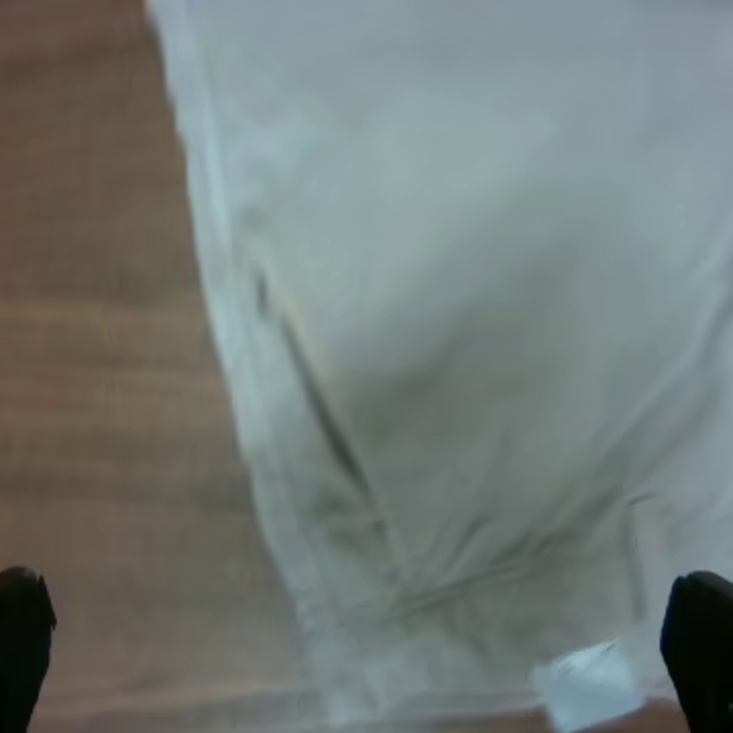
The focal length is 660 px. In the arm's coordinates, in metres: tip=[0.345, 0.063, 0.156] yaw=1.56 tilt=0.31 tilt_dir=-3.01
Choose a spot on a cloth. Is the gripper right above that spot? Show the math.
Cloth: at (603, 231)
Going straight down, the gripper lands at: (377, 399)
Gap right in the picture: about 0.084 m
Gap up in the picture: about 0.065 m
Picture right, in the arm's axes = (cos(yaw), sin(yaw)) = (cos(1.56), sin(1.56)) = (0.011, 1.000)
Picture up, in the arm's axes = (-sin(yaw), cos(yaw)) = (-1.000, 0.011)
Move = gap right * picture right + gap up * picture up = 0.084 * (0.011, 1.000) + 0.065 * (-1.000, 0.011) = (-0.064, 0.085) m
Goal = tip + move = (0.345, 0.063) + (-0.064, 0.085) = (0.281, 0.148) m
Distance to move = sqrt((-0.064)^2 + 0.085^2) = 0.106 m
Lined up (within 0.02 m)? 0.106 >= 0.02, so no
